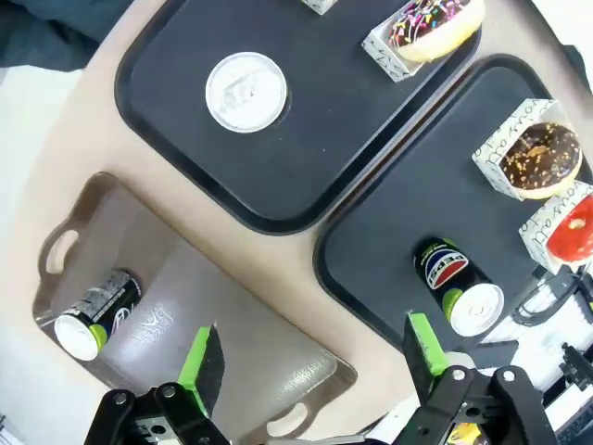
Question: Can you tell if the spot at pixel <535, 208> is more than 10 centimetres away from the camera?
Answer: Yes

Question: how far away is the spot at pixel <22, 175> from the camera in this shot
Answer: Around 95.8 centimetres

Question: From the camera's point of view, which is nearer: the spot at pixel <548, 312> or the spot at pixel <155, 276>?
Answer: The spot at pixel <155, 276>

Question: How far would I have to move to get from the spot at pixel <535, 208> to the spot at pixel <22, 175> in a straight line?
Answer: Around 147.4 centimetres

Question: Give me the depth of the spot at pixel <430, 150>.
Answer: Around 31.8 centimetres

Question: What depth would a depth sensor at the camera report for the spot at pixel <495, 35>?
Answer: Around 27.5 centimetres

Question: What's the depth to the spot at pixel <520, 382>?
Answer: Around 7.5 centimetres

